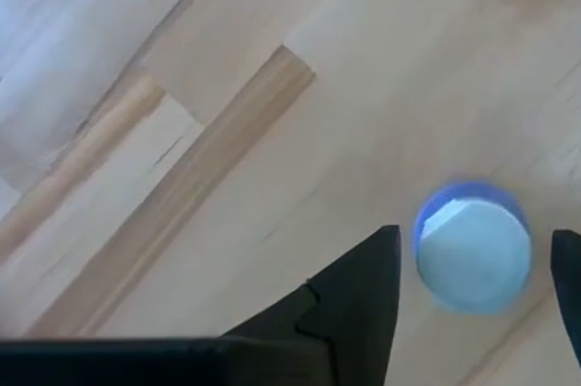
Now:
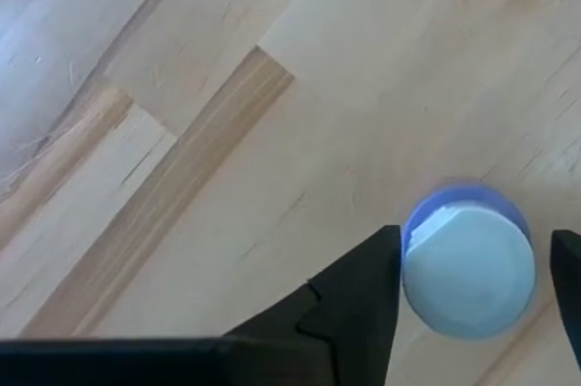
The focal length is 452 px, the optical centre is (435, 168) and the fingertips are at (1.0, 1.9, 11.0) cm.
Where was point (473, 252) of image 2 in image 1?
[478, 238]
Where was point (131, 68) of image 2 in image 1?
[165, 60]
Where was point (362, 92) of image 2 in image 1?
[378, 91]
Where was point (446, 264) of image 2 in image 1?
[456, 249]
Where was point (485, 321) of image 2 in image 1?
[488, 300]
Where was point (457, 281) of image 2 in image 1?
[465, 261]
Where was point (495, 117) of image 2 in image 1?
[503, 120]
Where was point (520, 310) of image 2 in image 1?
[518, 291]
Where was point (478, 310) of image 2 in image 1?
[482, 290]
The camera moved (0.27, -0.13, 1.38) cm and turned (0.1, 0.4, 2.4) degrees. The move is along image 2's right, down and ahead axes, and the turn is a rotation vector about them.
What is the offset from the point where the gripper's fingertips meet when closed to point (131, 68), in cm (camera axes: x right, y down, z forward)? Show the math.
In image 1: (165, 60)
Lens distortion: small
With the camera's turn undone = (165, 60) rotated by (-0.1, -0.4, -2.4) degrees = (157, 72)
Parallax in x = 157 − 131 = 26 px
Pixels from centre = 157 − 435 = -278 px
Depth = (focal length × move right − pixels from centre × move ahead) / parallax = (452 × 0.27 − (-278) × 1.38) / 26 = (122.04 − (-383.64)) / 26 = 505.68 / 26 = 19.4 cm
Right of the camera ≈ -13.2 cm
Down from the camera ≈ -4.4 cm
From the fingertips = (right, down, depth) − fingertips = (-13.2, -4.4, 19.4) − (1.0, 1.9, 11.0) = (-14.2, -6.3, 8.4) cm
Between the fingers? no
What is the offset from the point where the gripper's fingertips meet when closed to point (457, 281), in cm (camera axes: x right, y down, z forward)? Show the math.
In image 1: (465, 261)
Lens distortion: small
With the camera's turn undone = (465, 261) rotated by (-0.1, -0.4, -2.4) degrees = (466, 261)
Parallax in y = 261 − 281 = -20 px
Pixels from centre = 261 − 168 = 93 px
Depth = (focal length × move down − pixels from centre × move ahead) / parallax = (452 × (-0.13) − 93 × 1.38) / (-20) = (-58.76 − 128.34) / (-20) = -187.1 / (-20) = 9.4 cm
Right of the camera = (x − centre x) × depth / focal length = (457 − 435) × 9.4 / 452 = 0.5 cm
Down from the camera = (y − centre y) × depth / focal length = (281 − 168) × 9.4 / 452 = 2.4 cm
From the fingertips = (right, down, depth) − fingertips = (0.5, 2.4, 9.4) − (1.0, 1.9, 11.0) = (-0.5, 0.5, -1.6) cm
Between the fingers? yes
